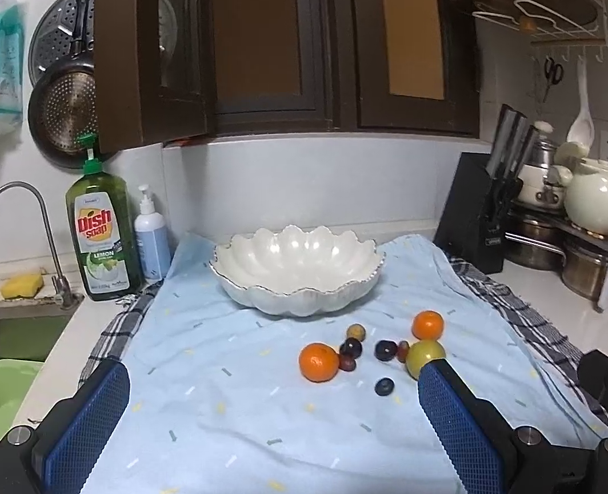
the depth at the spot at [218, 114]?
[A] 6396 millimetres
[B] 3121 millimetres
[C] 743 millimetres
[D] 1522 millimetres
C
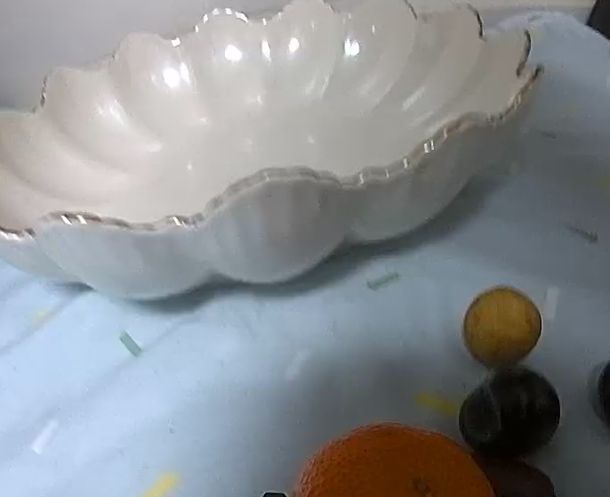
the depth at the spot at [418, 142]?
[A] 277 millimetres
[B] 408 millimetres
A
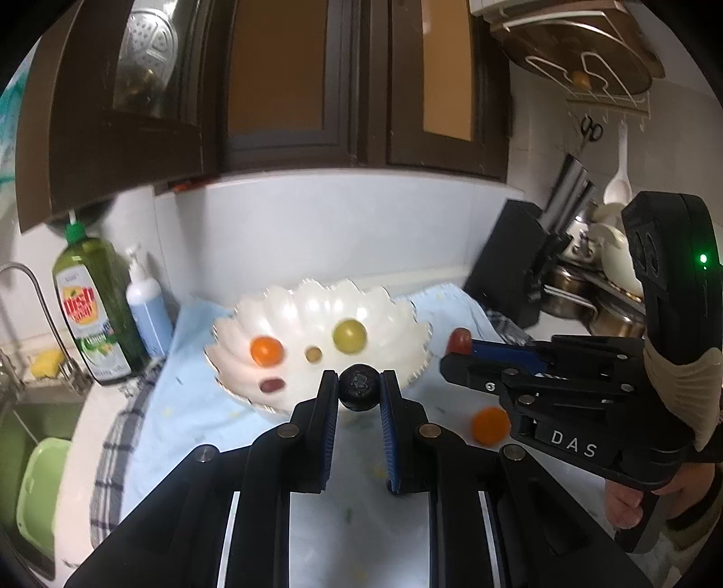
the depth at the spot at [269, 171]?
[A] 405 millimetres
[B] 2642 millimetres
[C] 757 millimetres
[D] 1414 millimetres
A
